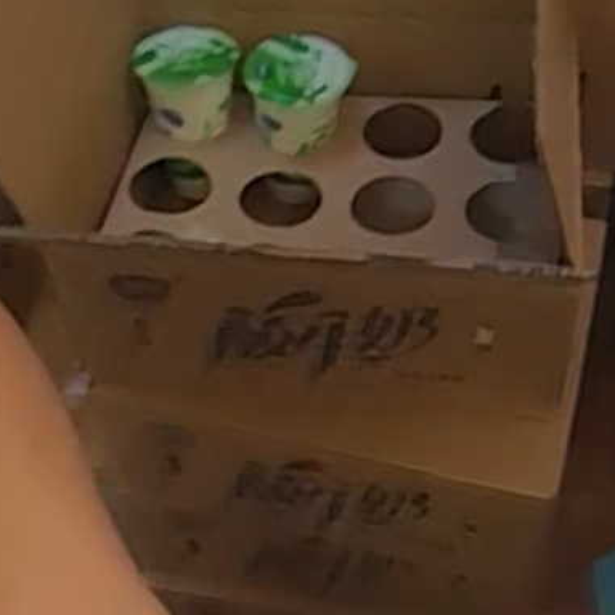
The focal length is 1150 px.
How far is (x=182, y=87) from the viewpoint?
0.950m

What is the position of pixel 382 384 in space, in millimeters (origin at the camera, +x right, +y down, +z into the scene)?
(57, 58, 874)

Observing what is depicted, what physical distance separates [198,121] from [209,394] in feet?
0.754

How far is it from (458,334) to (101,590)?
0.485 m

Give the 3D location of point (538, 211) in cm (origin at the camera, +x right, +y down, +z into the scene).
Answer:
(18.5, -7.7, 91.7)

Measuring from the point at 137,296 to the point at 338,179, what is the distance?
216mm

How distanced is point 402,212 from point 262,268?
0.174m

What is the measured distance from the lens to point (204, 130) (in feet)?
3.155

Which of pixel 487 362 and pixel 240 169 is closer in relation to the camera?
pixel 487 362

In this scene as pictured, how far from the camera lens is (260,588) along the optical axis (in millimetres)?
1109

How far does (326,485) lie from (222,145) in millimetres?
293

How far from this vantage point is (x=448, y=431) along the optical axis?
0.867m

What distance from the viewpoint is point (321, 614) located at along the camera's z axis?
110.7 cm

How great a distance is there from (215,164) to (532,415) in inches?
13.18

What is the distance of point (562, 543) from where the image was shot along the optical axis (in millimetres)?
1620

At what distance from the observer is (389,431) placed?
87.7 centimetres

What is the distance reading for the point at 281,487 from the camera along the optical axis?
0.952m

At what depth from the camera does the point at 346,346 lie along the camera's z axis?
0.847 meters

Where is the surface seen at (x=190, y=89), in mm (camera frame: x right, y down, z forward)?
(-97, -181, 949)

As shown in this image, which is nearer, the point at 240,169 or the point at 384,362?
the point at 384,362
